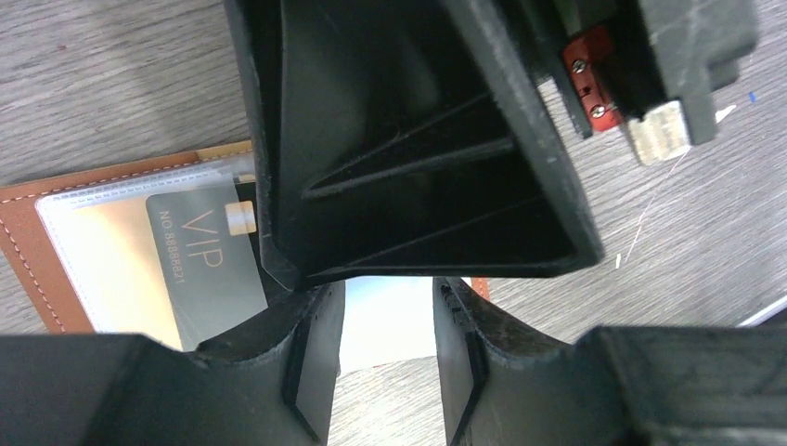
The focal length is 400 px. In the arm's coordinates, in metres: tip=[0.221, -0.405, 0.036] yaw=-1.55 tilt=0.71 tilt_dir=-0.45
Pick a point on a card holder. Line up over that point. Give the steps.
Card holder: at (22, 237)
Going straight down, the gripper lands at: (370, 257)
Gap right in the image ≈ -0.111 m
Gap up in the image ≈ 0.022 m
Image right, in the arm's axes = (cos(yaw), sin(yaw)) = (cos(-1.55), sin(-1.55)) = (0.021, -1.000)
Image up, in the arm's axes = (-sin(yaw), cos(yaw)) = (1.000, 0.021)
Move = gap right × image right + gap up × image up = -0.111 × (0.021, -1.000) + 0.022 × (1.000, 0.021) = (0.020, 0.111) m
New position = tip + move = (0.221, -0.405) + (0.020, 0.111) = (0.241, -0.294) m
Distance to move = √(0.020² + 0.111²) = 0.113 m
Lined up before moving (within 0.02 m)? 0.113 ≥ 0.02, so no
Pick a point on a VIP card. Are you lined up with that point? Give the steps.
VIP card: at (199, 268)
Going straight down, the gripper lands at: (370, 257)
Gap right in the image ≈ -0.064 m
Gap up in the image ≈ 0.008 m, ignoring height (the point only appears below the landing spot because of the viewpoint)
Image right, in the arm's axes = (cos(yaw), sin(yaw)) = (cos(-1.55), sin(-1.55)) = (0.021, -1.000)
Image up, in the arm's axes = (-sin(yaw), cos(yaw)) = (1.000, 0.021)
Move = gap right × image right + gap up × image up = -0.064 × (0.021, -1.000) + 0.008 × (1.000, 0.021) = (0.007, 0.064) m
New position = tip + move = (0.221, -0.405) + (0.007, 0.064) = (0.228, -0.341) m
Distance to move = √(0.007² + 0.064²) = 0.064 m
Lined up (within 0.02 m)? 0.064 ≥ 0.02, so no
